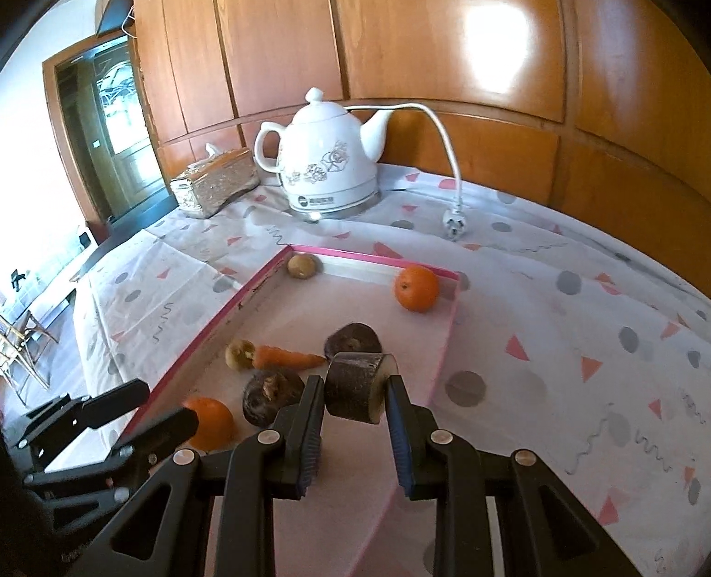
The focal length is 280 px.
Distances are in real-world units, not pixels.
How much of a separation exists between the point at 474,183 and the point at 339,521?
1.444ft

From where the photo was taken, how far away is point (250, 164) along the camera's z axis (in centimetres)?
55.3

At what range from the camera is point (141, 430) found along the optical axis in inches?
3.57

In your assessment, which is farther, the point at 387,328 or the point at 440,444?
the point at 387,328

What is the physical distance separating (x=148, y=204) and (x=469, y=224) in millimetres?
4022

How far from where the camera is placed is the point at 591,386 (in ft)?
0.56

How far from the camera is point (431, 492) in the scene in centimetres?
6.0

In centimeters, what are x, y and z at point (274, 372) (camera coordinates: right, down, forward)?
(-5.6, 5.7, 18.2)

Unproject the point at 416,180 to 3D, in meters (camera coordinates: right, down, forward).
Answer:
(0.099, -0.176, 0.430)

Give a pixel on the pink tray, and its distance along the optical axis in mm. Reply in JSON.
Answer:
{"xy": [212, 324], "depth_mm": 226}

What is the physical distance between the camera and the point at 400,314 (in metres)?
0.25

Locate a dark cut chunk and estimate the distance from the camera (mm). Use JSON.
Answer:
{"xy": [357, 384], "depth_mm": 111}

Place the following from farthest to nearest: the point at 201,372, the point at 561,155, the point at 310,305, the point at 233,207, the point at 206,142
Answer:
the point at 206,142 > the point at 233,207 > the point at 561,155 > the point at 310,305 > the point at 201,372

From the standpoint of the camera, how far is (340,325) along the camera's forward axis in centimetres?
24.5

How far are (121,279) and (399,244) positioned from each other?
0.48 metres

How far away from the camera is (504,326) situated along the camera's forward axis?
0.23 metres

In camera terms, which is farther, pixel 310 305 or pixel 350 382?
pixel 310 305

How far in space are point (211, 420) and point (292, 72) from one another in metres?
0.63

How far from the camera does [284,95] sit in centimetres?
51.4
